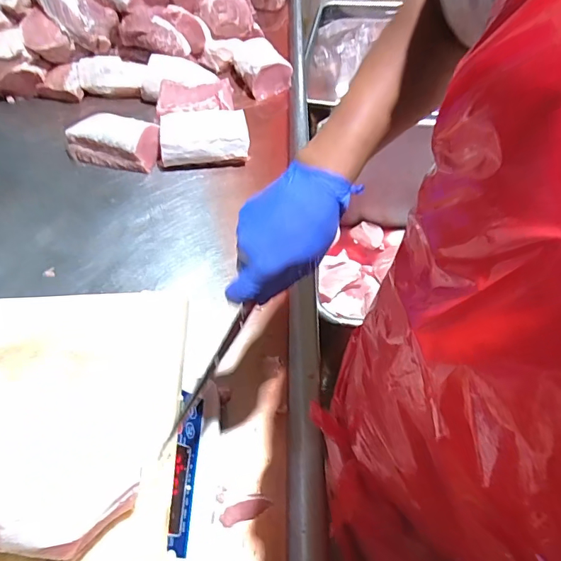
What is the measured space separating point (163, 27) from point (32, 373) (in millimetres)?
924

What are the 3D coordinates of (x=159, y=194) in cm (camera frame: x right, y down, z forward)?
(-23.9, -16.9, 85.0)

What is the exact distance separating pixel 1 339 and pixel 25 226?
0.428 meters

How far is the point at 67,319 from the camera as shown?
0.463 m

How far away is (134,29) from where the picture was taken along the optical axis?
0.995 meters

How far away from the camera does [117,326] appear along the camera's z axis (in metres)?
0.458

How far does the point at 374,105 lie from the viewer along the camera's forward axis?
0.368 meters

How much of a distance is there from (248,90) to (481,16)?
2.747 ft

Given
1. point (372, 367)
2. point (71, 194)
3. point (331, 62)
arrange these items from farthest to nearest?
1. point (331, 62)
2. point (71, 194)
3. point (372, 367)

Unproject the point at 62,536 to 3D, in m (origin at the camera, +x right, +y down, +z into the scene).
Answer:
(-0.155, 0.182, 0.308)

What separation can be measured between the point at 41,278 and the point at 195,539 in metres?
0.483

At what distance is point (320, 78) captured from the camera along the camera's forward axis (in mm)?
1445

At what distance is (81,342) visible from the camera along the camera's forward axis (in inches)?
17.73

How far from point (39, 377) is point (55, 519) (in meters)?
0.153

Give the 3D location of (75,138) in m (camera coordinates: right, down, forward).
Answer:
(-0.426, -0.295, 0.898)

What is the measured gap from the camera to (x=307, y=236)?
1.195 feet

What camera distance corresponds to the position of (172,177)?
87.9cm

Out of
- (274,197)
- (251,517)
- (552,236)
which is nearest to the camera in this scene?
(552,236)

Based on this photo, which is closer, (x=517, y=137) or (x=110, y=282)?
(x=517, y=137)

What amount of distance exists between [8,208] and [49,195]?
77 millimetres

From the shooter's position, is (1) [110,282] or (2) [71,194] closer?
(1) [110,282]

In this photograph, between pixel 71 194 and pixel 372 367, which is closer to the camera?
pixel 372 367

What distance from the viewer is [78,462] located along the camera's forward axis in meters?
0.361
